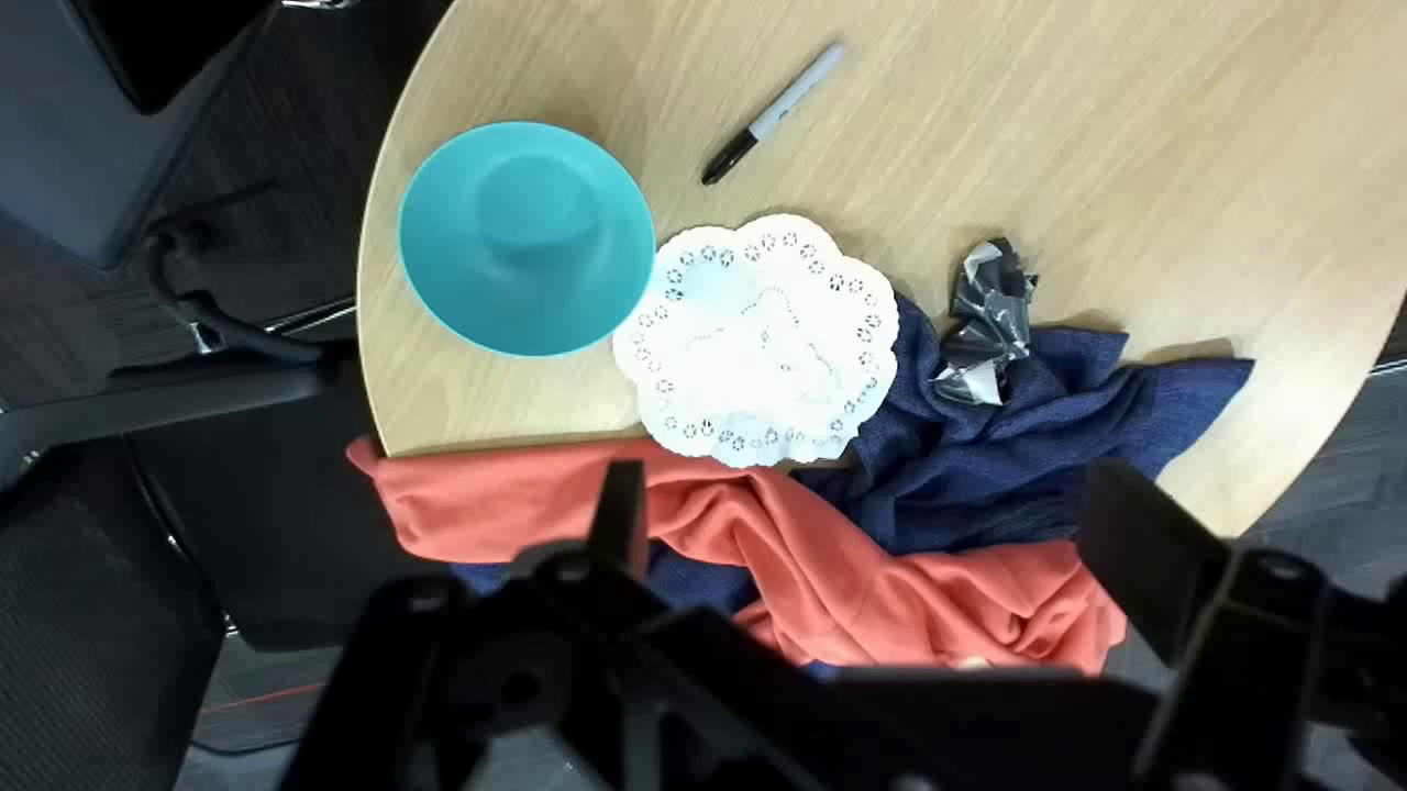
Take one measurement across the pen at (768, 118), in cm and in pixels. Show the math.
Actual size ~ 13.4 cm
Opposite edges: (702, 182), (843, 47)
Size in the image = sqrt((843 - 702)**2 + (182 - 47)**2) = 195 px
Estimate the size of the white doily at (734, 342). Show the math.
Actual size ~ 23.2 cm
Opposite edges: (614, 352), (897, 329)
Size in the image = sqrt((897 - 614)**2 + (352 - 329)**2) = 284 px
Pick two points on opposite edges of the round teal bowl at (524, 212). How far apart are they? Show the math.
Actual size ~ 16.7 cm
Opposite edges: (407, 191), (644, 286)
Size in the image = sqrt((644 - 407)**2 + (286 - 191)**2) = 255 px
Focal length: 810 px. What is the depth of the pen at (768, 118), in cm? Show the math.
Depth = focal length * actual size / size in the image = 810 * 13.4 / 195 = 55.7 cm
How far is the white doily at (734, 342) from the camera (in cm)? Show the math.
Depth = focal length * actual size / size in the image = 810 * 23.2 / 284 = 66.2 cm
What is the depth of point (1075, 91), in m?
0.59
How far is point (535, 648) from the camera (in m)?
0.11
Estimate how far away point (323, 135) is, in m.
1.24
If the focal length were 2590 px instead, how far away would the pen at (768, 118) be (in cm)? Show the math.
Depth = focal length * actual size / size in the image = 2590 * 13.4 / 195 = 178.0 cm
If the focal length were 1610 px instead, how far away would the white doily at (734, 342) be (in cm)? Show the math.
Depth = focal length * actual size / size in the image = 1610 * 23.2 / 284 = 131.5 cm
